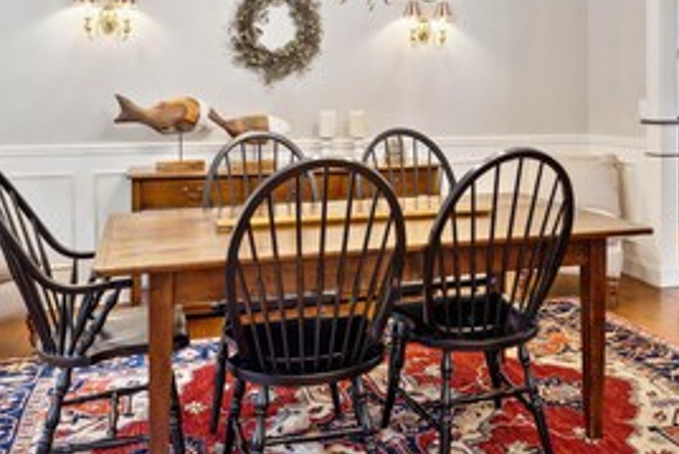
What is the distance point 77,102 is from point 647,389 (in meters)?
3.44

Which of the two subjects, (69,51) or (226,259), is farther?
(69,51)

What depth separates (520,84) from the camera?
5309mm

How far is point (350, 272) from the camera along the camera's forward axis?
2.54 m

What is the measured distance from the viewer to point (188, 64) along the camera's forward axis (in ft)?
15.4

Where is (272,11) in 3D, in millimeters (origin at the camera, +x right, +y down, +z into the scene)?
(-422, -1386, 4758)

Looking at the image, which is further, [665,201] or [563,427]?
[665,201]

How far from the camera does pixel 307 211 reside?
302cm

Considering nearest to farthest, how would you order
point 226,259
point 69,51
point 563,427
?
1. point 226,259
2. point 563,427
3. point 69,51

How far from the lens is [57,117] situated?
4567 millimetres

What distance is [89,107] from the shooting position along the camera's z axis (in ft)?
15.1

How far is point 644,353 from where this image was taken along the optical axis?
354 centimetres

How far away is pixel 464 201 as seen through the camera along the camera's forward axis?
12.4 ft

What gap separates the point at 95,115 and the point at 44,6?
0.69 metres

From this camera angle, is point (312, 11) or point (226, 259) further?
point (312, 11)

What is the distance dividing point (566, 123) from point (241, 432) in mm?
3668

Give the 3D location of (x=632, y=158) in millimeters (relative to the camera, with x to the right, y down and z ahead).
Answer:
(1993, -470, 5002)

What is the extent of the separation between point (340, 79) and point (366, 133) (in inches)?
15.4

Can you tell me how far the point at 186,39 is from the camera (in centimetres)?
466

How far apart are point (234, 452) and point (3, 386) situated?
1.22 m

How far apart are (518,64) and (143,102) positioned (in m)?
2.57

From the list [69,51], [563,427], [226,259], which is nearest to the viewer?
[226,259]

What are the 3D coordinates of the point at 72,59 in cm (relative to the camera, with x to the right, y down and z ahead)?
(-156, -100, 453)
